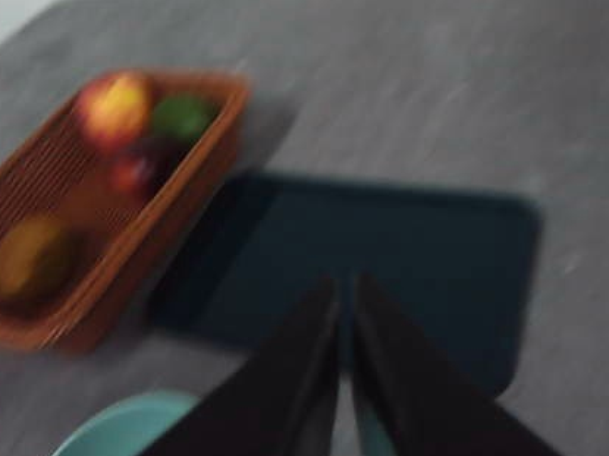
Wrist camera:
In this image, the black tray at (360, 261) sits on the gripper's right.
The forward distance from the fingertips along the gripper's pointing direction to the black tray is 31 cm.
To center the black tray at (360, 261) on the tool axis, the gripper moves 1 cm to the right and 19 cm down.
